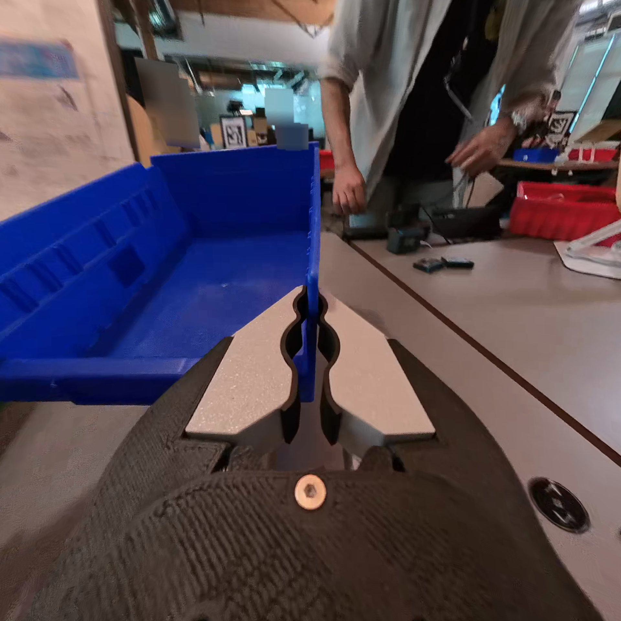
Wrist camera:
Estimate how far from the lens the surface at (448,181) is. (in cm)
92.2cm
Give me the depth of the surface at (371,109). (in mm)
792mm
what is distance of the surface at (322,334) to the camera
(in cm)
10.7cm
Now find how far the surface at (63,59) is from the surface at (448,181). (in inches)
40.0in
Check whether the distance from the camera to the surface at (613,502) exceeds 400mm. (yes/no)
No
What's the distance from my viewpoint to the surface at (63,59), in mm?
400mm
